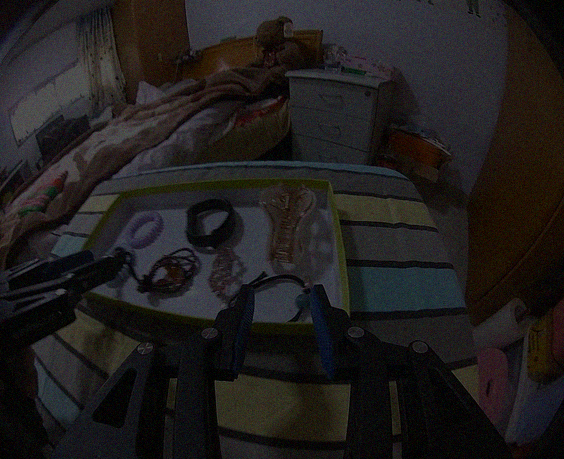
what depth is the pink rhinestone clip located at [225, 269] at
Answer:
18.5cm
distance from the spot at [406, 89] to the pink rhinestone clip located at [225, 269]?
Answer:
125.1cm
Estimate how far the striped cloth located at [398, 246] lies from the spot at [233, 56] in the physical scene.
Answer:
176.4cm
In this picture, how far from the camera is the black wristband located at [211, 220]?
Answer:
23.1cm
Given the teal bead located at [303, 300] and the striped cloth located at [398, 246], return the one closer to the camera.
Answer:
The teal bead
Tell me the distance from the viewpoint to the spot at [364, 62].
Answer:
74.9cm
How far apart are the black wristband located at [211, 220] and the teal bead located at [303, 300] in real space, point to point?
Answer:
13.5cm
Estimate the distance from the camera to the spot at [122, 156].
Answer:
52.4cm
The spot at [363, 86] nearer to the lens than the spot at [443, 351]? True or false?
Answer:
False
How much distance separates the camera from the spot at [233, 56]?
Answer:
119.1cm
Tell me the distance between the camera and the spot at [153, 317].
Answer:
15.8cm
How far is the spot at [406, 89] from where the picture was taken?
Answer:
80.9cm
